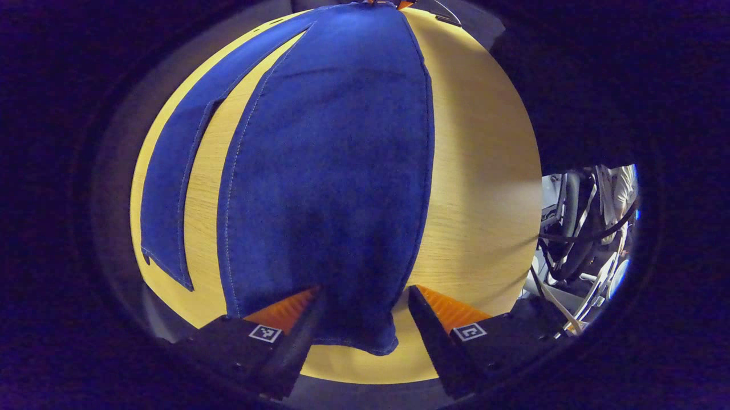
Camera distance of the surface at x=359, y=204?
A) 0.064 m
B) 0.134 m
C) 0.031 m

B)

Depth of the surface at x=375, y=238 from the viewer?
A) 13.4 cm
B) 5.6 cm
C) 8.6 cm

A)

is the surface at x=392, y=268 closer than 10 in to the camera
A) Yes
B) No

A)

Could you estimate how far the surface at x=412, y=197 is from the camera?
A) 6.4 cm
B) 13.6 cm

B)

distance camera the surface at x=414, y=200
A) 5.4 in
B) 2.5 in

A)

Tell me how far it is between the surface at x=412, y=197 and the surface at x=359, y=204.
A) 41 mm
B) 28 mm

A)

